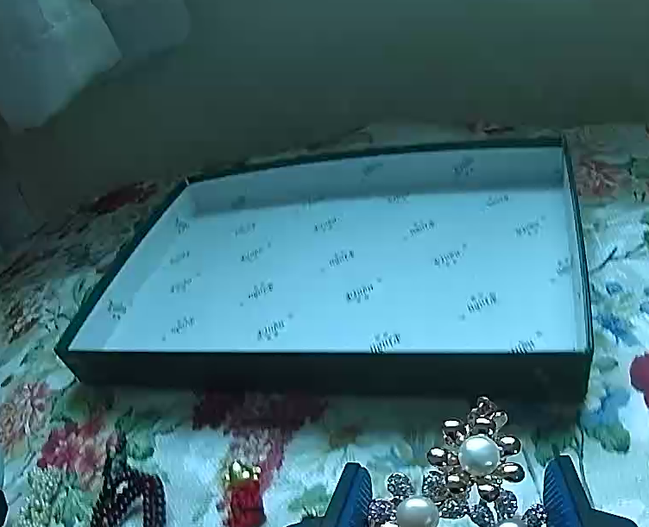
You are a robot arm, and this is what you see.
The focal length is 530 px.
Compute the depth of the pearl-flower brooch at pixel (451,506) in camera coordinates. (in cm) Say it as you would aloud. Twelve centimetres.
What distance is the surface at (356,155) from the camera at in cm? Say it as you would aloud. Forty-two centimetres.
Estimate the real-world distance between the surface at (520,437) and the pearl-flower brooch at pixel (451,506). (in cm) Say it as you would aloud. Twelve centimetres.
